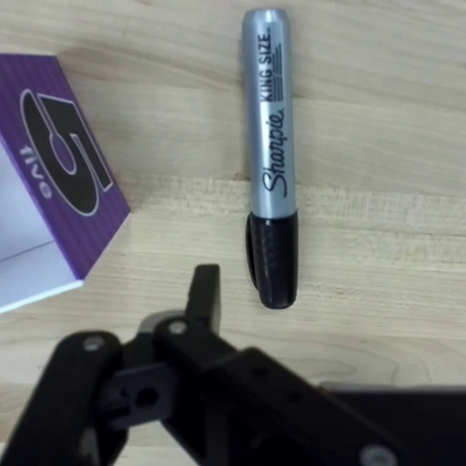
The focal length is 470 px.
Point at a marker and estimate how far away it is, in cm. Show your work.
Location: (267, 54)
Edges: (249, 159), (293, 158)
Size in pixels = √((293 - 249)² + (159 - 158)²) = 44 px
Real size ≈ 2.0 cm
Depth = focal length · real size / size in pixels = 470 · 2.0 / 44 = 21.4 cm
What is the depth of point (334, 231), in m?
0.25
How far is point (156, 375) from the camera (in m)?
0.11
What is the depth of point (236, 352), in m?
0.10
